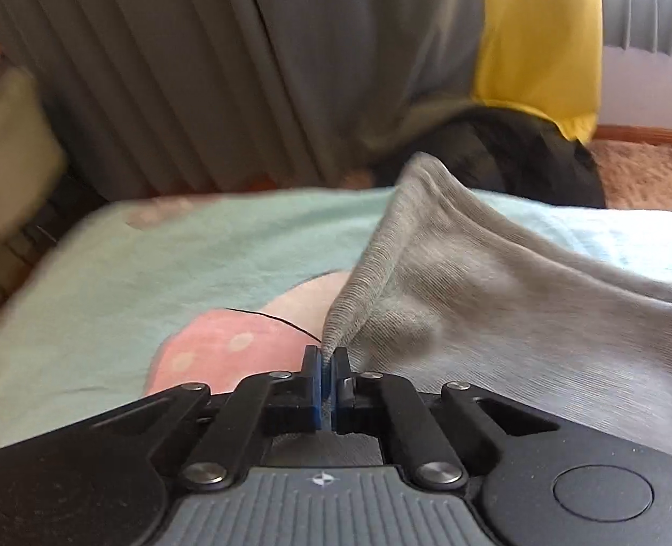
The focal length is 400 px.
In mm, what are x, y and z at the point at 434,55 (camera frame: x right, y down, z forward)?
(203, -440, 711)

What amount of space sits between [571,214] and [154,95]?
102.9cm

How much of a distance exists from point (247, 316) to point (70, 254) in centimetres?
21.0

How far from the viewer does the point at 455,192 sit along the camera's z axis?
22.5cm

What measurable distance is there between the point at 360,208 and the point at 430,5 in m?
0.611

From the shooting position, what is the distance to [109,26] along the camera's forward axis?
0.750m

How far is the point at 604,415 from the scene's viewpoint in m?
0.132

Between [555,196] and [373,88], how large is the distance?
1.427 ft

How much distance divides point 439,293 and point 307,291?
6.9 cm

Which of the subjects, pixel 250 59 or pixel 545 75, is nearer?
pixel 545 75

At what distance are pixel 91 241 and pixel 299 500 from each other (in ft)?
1.093

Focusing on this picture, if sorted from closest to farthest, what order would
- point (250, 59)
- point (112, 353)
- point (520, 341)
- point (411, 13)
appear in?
point (520, 341), point (112, 353), point (411, 13), point (250, 59)

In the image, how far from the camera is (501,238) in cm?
20.6

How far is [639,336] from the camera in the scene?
0.149 m

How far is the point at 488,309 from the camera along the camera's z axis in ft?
0.605

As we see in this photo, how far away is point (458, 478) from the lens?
0.056 m

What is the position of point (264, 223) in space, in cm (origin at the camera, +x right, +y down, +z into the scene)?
(-4.8, -3.3, 26.3)

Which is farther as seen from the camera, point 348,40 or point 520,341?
point 348,40

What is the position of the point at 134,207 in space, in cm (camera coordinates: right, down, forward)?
(-18.5, -6.0, 33.0)

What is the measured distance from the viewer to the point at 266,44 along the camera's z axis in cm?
72.7

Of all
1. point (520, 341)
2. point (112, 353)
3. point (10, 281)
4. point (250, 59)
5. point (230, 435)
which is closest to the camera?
point (230, 435)

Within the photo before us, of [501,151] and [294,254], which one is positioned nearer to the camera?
[294,254]

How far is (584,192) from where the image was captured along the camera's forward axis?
24.96 inches
